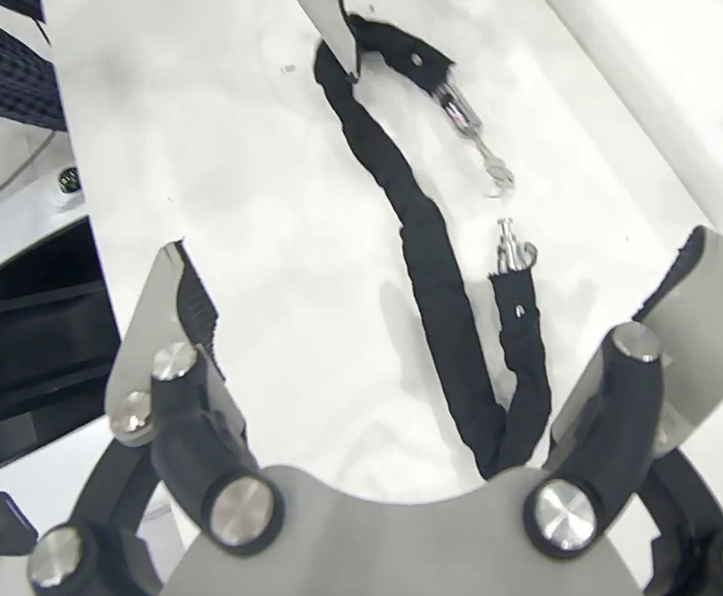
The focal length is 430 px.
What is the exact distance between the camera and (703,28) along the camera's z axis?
0.692 ft

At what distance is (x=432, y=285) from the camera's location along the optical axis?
11.06 inches

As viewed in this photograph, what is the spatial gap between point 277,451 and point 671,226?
30.8 cm

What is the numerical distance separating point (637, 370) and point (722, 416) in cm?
25.1

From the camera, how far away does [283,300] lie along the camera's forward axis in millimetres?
328

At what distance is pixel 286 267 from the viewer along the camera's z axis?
32.8 cm

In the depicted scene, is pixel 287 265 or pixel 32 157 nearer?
pixel 287 265

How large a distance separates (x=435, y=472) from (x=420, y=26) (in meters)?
0.322

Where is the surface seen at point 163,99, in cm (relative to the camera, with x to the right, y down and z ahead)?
(-17.4, -17.1, 36.5)

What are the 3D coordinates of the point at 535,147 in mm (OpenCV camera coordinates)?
(118, -103, 274)

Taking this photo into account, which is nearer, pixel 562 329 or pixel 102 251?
pixel 562 329

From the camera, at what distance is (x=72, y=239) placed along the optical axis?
74.4 centimetres

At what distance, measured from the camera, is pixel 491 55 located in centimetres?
28.2

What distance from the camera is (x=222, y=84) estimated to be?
34.9 cm

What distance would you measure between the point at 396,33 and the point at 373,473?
31.1cm

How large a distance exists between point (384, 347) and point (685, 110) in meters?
0.243

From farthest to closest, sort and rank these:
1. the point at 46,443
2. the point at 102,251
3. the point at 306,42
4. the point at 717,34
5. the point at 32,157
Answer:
the point at 32,157, the point at 46,443, the point at 102,251, the point at 306,42, the point at 717,34

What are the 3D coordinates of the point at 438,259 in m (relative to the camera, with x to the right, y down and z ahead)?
(0.048, -0.025, 0.281)

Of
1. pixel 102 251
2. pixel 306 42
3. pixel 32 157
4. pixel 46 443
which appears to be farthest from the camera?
pixel 32 157

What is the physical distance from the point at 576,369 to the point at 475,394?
0.220 feet

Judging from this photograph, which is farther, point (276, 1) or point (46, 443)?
point (46, 443)

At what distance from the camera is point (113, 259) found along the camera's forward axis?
14.68 inches

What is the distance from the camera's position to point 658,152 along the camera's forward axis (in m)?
0.248
